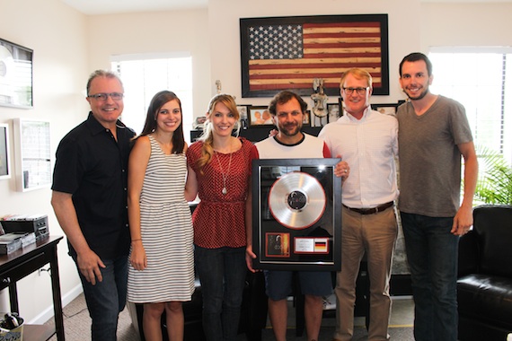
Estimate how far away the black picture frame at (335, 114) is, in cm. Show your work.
Edges: (334, 103), (334, 121)
Actual size ≈ 18.3 cm
Size in pixels = 121 - 103 = 18 px
Focal length ≈ 400 px
Distance from the camera = focal length × actual size / size in pixels = 400 × 18.3 / 18 = 406.7 cm
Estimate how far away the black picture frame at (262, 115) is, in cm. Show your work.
Edges: (248, 117), (272, 117)
Actual size ≈ 24.1 cm
Size in pixels = 272 - 248 = 24 px
Distance from the camera = focal length × actual size / size in pixels = 400 × 24.1 / 24 = 401.7 cm
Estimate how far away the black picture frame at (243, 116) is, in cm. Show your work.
Edges: (243, 104), (243, 128)
Actual size ≈ 24.1 cm
Size in pixels = 128 - 104 = 24 px
Distance from the camera = focal length × actual size / size in pixels = 400 × 24.1 / 24 = 401.7 cm
